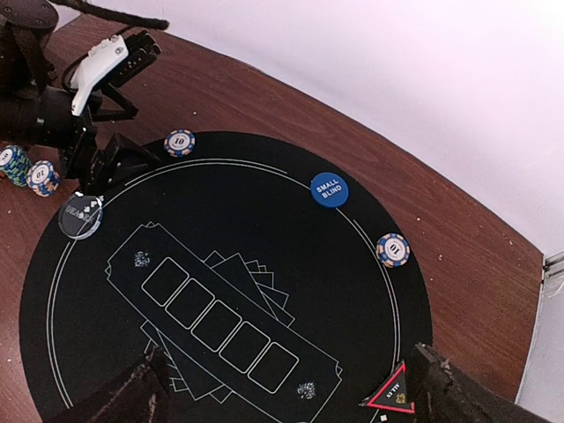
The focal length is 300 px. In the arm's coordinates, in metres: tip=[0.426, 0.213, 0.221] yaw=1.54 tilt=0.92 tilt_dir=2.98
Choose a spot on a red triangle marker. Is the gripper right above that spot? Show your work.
Red triangle marker: pixel (390, 397)
Where the gripper would land: (258, 361)
Error right in the image ≈ 0.138 m
Error up in the image ≈ -0.049 m
Image right, in the arm's axes = (cos(yaw), sin(yaw)) = (cos(1.54), sin(1.54)) = (0.031, 1.000)
Image up, in the arm's axes = (-sin(yaw), cos(yaw)) = (-1.000, 0.031)
Move = error right × image right + error up × image up = 0.138 × (0.031, 1.000) + (-0.049) × (-1.000, 0.031) = (0.053, 0.136) m
Target = tip + move = (0.426, 0.213) + (0.053, 0.136) = (0.479, 0.349) m
Distance to move = √(0.053² + 0.136²) = 0.146 m
Lined up (within 0.02 m)? 0.146 ≥ 0.02, so no
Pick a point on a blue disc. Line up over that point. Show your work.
Blue disc: pixel (330, 189)
Where the gripper would land: (258, 361)
Error right in the image ≈ 0.084 m
Error up in the image ≈ 0.198 m
Image right, in the arm's axes = (cos(yaw), sin(yaw)) = (cos(1.54), sin(1.54)) = (0.031, 1.000)
Image up, in the arm's axes = (-sin(yaw), cos(yaw)) = (-1.000, 0.031)
Move = error right × image right + error up × image up = 0.084 × (0.031, 1.000) + 0.198 × (-1.000, 0.031) = (-0.195, 0.090) m
Target = tip + move = (0.426, 0.213) + (-0.195, 0.090) = (0.231, 0.303) m
Distance to move = √((-0.195)² + 0.090²) = 0.215 m
Lined up to begin with (within 0.02 m)? 0.215 ≥ 0.02, so no
